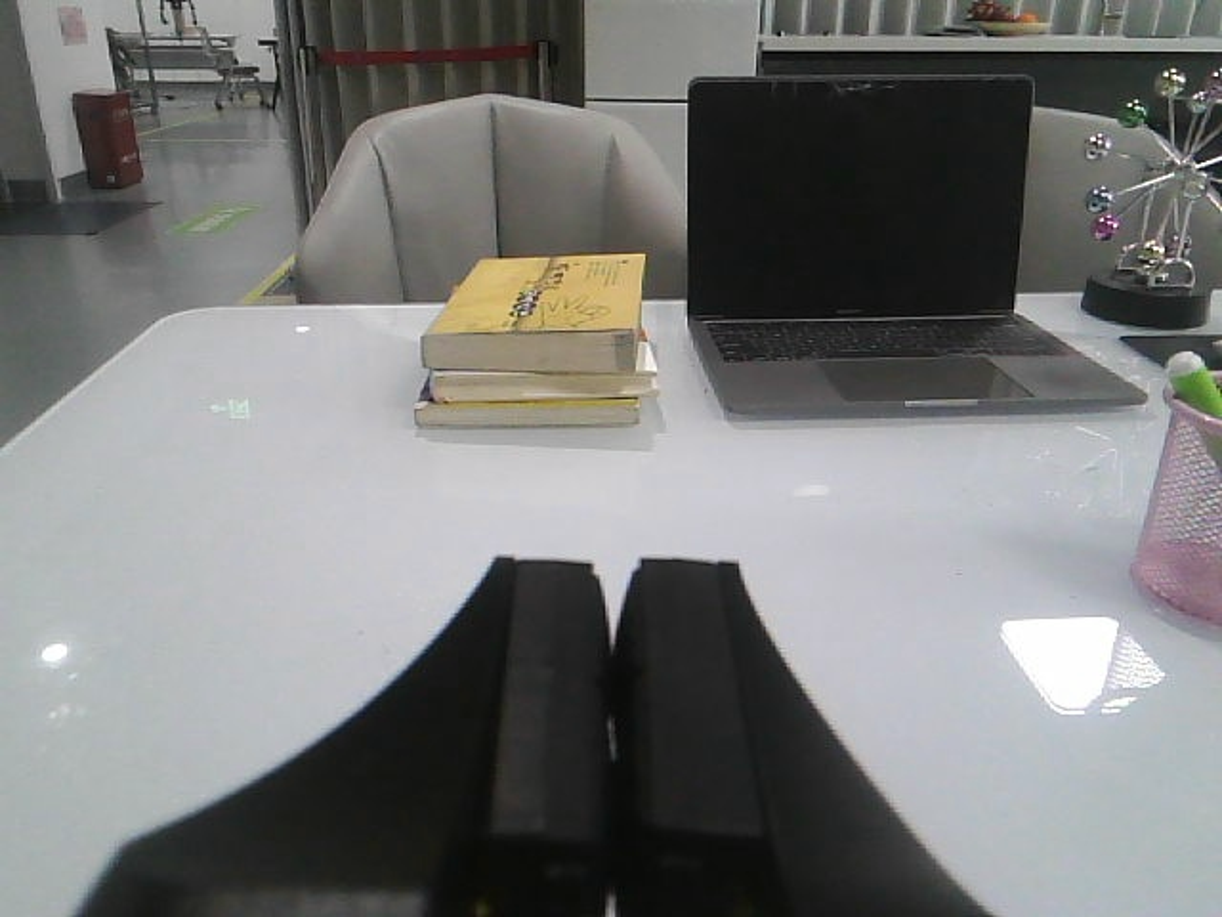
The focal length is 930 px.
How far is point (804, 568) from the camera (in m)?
0.477
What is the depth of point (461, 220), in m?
1.160
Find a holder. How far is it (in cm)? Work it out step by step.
Location: (1177, 568)
Edge pixels: (1176, 398), (1176, 608)
Apparent span = 608 - 398 = 210 px
Real span ~ 9.9 cm
Depth = focal length * real span / apparent span = 930 * 9.9 / 210 = 43.8 cm
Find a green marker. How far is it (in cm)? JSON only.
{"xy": [1194, 383], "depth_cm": 42.1}
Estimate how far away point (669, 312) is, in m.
0.884
